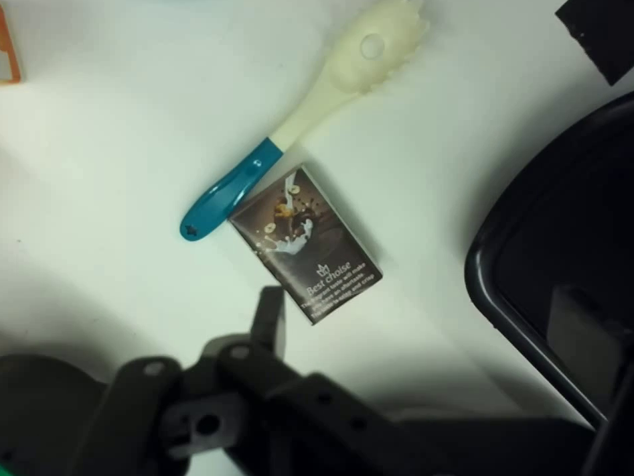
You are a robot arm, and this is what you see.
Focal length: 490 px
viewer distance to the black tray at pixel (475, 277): 9.8 in
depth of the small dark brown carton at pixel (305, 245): 10.0 in
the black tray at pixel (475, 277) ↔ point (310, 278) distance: 3.3 in
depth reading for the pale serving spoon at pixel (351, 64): 9.3 in
